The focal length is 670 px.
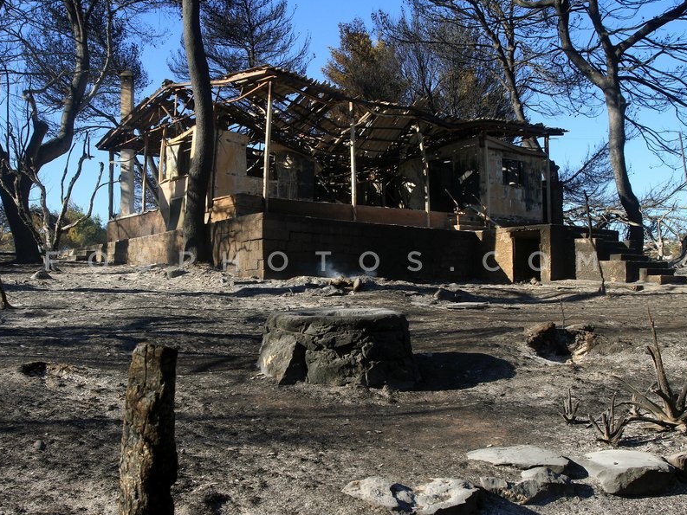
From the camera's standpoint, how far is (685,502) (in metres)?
3.45

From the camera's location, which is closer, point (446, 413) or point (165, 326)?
point (446, 413)

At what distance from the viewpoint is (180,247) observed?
12.6 m

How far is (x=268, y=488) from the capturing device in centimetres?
333

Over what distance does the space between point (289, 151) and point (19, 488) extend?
536 inches

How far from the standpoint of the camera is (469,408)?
494cm

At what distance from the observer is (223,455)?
3.75 metres

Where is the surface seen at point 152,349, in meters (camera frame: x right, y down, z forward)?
(-0.61, 0.29, 2.13)

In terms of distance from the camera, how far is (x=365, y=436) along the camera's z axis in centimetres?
425

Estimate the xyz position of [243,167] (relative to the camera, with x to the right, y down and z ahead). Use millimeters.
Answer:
(-2218, -1987, 14730)

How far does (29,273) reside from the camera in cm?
1182

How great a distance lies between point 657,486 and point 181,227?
11072mm

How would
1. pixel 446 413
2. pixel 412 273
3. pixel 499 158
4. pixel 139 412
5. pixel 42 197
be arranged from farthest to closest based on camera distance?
pixel 499 158 → pixel 412 273 → pixel 42 197 → pixel 446 413 → pixel 139 412

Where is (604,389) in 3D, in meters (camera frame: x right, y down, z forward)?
(2.06, 1.05, 5.36)

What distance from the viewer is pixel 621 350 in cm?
634

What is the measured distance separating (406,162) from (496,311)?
955cm

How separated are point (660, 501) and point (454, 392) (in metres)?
2.06

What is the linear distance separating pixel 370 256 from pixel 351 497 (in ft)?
30.9

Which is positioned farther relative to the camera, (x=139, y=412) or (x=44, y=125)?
(x=44, y=125)

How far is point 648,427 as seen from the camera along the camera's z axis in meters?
4.47

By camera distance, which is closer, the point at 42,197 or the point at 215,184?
the point at 42,197

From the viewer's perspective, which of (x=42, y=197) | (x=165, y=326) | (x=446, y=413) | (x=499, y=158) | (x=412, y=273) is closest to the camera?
(x=446, y=413)

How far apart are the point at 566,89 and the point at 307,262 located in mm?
11054
